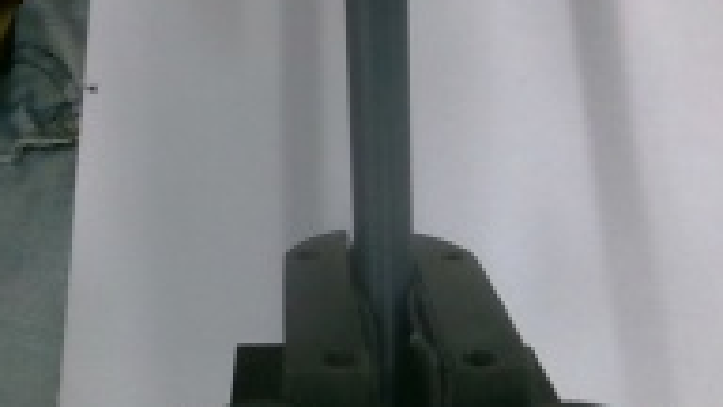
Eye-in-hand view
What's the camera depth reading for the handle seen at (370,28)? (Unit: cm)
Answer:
9.2
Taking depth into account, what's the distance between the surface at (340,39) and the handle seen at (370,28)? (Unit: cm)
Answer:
8.0
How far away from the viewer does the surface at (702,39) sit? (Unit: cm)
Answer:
16.3
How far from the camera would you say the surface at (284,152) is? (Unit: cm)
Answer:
16.5
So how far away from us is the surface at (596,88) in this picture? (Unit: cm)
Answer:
16.2
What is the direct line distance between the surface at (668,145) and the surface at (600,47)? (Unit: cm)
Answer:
2.3
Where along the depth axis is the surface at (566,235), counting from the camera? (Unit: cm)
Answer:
15.5
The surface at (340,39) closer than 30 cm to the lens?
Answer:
Yes
